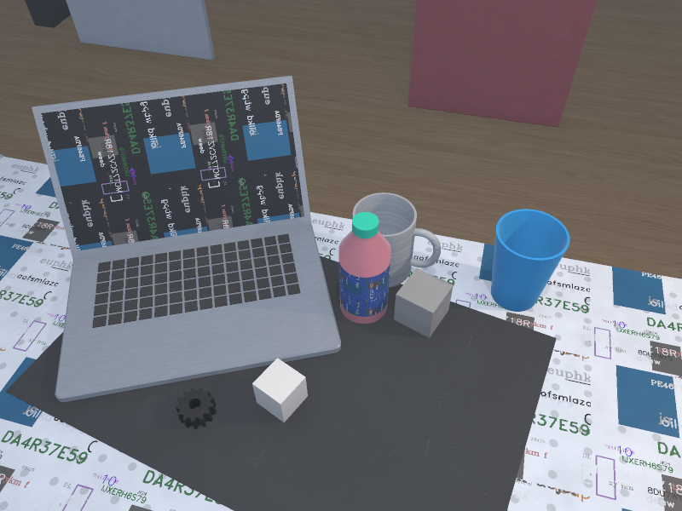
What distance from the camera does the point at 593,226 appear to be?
2133 millimetres

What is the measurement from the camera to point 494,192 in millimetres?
2268

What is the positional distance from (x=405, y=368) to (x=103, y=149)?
0.485 m

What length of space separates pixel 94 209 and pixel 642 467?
73.6cm

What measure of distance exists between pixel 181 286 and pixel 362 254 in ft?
0.867

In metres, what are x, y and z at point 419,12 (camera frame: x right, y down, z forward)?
(0.306, -0.956, 2.343)

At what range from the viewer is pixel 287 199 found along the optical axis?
33.58 inches

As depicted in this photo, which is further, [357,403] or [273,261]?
[273,261]

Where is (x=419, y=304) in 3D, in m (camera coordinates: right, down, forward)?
(0.093, 0.059, 0.713)

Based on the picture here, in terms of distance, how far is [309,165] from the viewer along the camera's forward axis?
7.849 feet

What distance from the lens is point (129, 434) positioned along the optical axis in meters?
0.660

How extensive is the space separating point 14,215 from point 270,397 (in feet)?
1.775

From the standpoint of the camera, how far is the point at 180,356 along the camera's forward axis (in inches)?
28.15

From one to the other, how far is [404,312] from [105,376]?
1.193 feet

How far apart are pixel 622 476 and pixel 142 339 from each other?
1.847 feet

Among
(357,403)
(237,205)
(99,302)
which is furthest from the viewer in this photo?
(237,205)

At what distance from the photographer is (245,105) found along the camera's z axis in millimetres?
804

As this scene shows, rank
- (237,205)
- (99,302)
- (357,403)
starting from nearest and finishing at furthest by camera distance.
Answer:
1. (357,403)
2. (99,302)
3. (237,205)

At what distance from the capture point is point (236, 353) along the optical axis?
0.717 metres

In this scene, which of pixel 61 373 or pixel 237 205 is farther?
pixel 237 205

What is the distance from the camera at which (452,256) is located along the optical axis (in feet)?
2.744

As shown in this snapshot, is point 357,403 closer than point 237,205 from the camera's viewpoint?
Yes

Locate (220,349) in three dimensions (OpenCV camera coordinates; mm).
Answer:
(-146, 114, 721)
